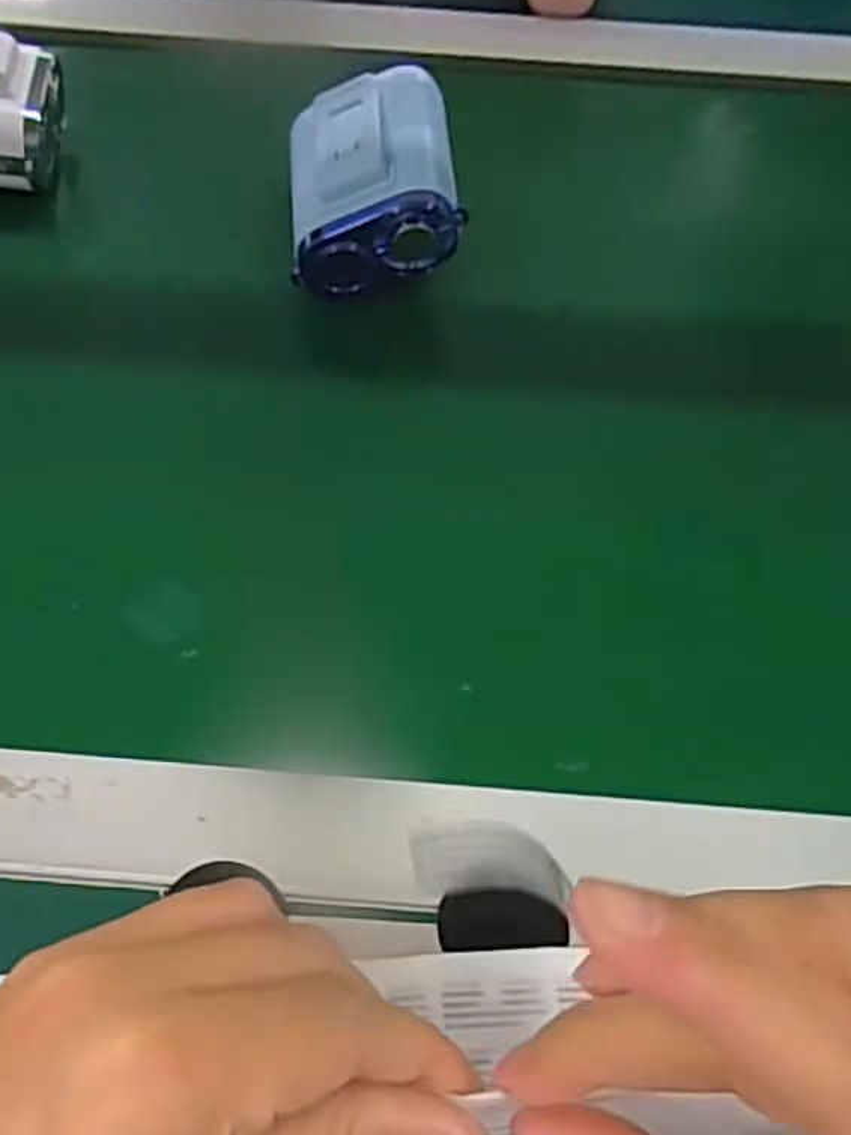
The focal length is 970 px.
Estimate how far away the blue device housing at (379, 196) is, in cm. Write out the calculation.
Edge pixels: (368, 72), (368, 292)
Actual span ~ 9.0 cm
Span in the image = 292 - 72 = 220 px
Distance from the camera = focal length * actual span / span in the image = 970 * 9.0 / 220 = 39.7 cm
